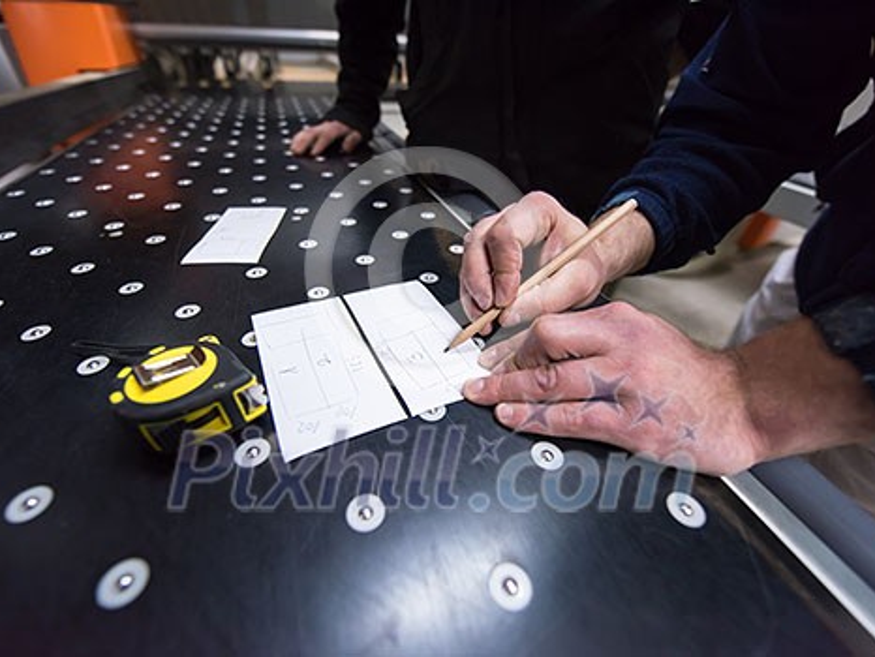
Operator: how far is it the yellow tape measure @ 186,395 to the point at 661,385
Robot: 10.3 in
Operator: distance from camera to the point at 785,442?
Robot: 11.1 in
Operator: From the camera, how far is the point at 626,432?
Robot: 10.7 in
